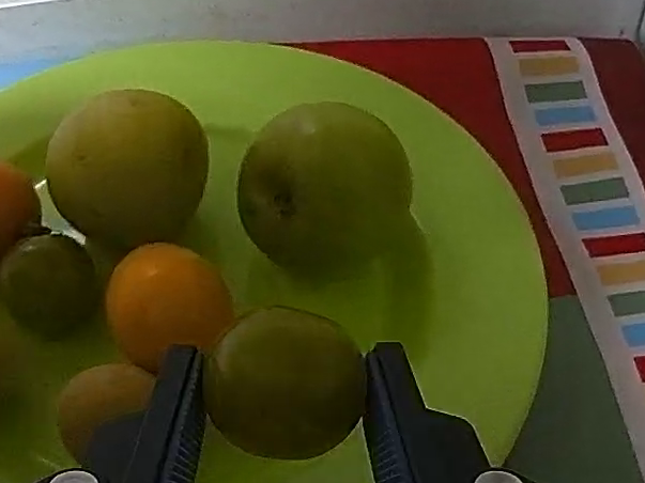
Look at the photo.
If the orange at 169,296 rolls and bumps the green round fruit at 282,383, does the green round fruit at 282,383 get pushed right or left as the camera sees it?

right

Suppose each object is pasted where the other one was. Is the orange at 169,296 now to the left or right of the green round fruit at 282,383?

right

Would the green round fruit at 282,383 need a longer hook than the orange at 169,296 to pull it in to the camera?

no

